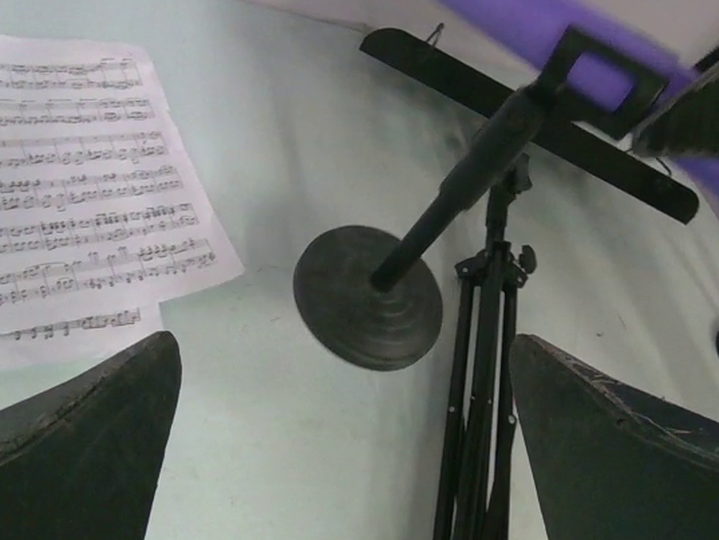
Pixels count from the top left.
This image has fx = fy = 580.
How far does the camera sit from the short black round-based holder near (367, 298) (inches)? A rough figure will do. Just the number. 15
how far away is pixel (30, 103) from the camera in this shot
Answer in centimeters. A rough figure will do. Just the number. 49
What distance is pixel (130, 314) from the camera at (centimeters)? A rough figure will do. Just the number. 42
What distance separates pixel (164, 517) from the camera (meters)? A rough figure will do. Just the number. 0.35
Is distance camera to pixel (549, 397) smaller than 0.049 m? no
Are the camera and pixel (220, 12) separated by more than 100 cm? no
